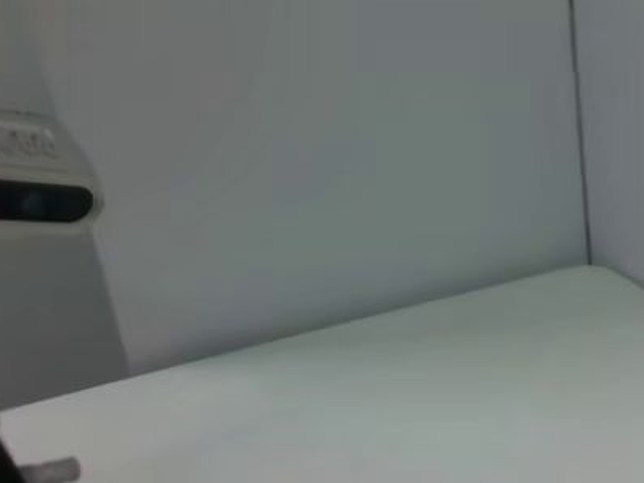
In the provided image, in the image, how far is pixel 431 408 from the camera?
628 mm

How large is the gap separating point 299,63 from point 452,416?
28.2 centimetres

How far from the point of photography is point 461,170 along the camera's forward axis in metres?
0.775

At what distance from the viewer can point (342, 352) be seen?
2.396 feet

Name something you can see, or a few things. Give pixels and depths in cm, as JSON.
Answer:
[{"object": "walls", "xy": [312, 77], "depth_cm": 72.4}]

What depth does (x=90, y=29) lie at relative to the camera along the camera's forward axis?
68.3cm

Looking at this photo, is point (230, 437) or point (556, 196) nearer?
point (230, 437)

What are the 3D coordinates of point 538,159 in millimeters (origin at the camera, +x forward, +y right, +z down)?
(789, 178, -67)

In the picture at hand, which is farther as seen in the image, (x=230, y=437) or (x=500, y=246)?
(x=500, y=246)

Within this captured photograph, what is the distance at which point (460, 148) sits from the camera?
2.524ft

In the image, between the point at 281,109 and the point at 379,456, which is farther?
the point at 281,109

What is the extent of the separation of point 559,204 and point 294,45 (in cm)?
26.3

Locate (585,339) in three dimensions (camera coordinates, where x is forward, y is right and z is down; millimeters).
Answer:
(681, 187, 70)

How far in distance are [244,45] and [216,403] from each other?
10.09 inches

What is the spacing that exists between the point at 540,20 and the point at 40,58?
0.371m

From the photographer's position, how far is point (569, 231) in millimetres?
816

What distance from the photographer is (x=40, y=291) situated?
0.821 m

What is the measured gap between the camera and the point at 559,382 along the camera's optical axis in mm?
630
